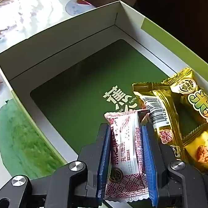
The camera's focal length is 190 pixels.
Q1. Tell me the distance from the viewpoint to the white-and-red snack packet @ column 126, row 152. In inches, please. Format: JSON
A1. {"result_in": 4.5}

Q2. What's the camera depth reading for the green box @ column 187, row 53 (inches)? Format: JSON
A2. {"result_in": 6.5}

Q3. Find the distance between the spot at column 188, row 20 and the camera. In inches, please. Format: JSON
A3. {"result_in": 29.8}

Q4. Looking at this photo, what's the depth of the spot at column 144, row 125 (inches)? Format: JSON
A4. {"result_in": 4.6}

